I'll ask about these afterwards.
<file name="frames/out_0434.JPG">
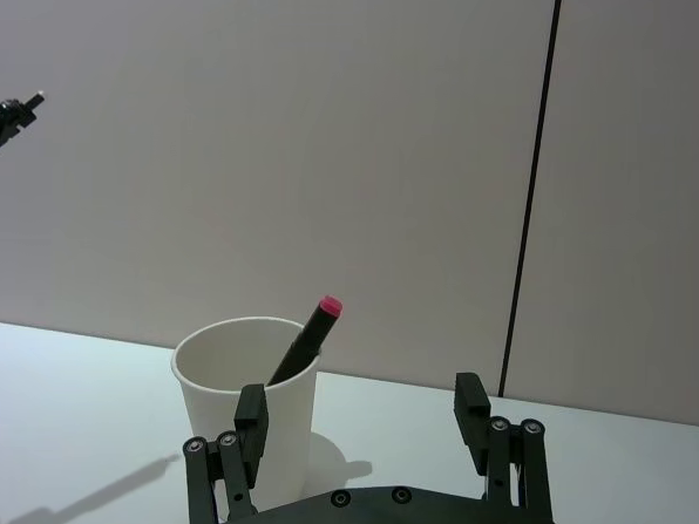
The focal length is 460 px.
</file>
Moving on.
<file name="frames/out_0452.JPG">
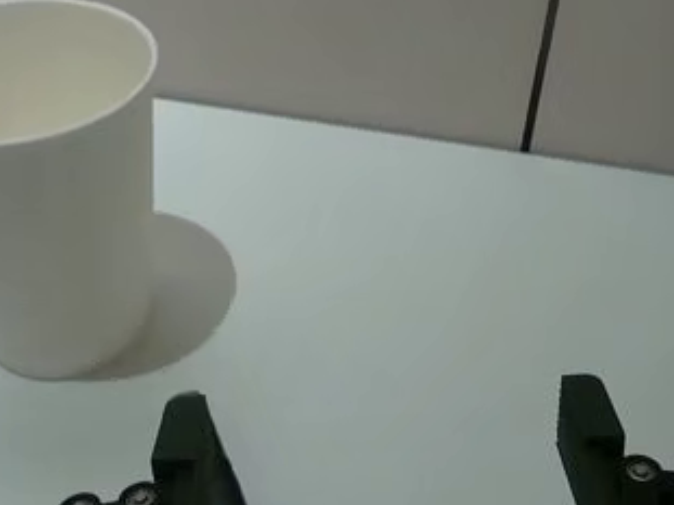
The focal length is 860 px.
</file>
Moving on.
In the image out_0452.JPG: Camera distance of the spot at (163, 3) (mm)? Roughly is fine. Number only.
407
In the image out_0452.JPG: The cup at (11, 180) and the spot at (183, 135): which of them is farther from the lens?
spot at (183, 135)
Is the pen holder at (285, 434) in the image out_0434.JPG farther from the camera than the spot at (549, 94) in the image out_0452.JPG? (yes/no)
No
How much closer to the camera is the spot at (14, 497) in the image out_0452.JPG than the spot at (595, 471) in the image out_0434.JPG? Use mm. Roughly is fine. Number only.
46
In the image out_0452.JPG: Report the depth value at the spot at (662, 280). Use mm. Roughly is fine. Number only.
356
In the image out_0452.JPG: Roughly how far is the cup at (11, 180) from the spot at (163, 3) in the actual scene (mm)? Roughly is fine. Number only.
192
